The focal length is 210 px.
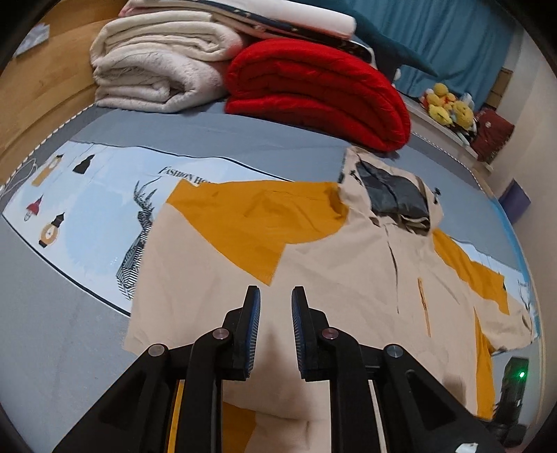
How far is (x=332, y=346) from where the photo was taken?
7.1 centimetres

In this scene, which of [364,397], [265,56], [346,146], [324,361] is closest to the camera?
[364,397]

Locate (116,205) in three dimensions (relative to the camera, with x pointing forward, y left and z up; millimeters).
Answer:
(286, 273, 53)

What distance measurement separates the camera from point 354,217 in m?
0.337

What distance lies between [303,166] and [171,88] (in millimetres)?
457

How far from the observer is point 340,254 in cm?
29.3

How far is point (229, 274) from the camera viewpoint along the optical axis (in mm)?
237

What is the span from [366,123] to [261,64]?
1.083ft

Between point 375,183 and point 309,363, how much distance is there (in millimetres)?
412

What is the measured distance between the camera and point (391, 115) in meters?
0.452

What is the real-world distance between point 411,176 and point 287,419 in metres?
0.505

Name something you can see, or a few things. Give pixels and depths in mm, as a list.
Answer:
- bed sheet [97, 215]: 265 mm
- folded red blanket [313, 91]: 459 mm

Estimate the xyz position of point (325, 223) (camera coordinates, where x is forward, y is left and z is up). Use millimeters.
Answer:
(321, -74, 20)

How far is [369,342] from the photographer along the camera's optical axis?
0.748 feet

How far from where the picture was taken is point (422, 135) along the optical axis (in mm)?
881

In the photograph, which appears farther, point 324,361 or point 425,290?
point 425,290

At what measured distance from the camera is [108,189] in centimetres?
30.0

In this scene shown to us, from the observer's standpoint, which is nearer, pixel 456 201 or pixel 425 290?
pixel 425 290
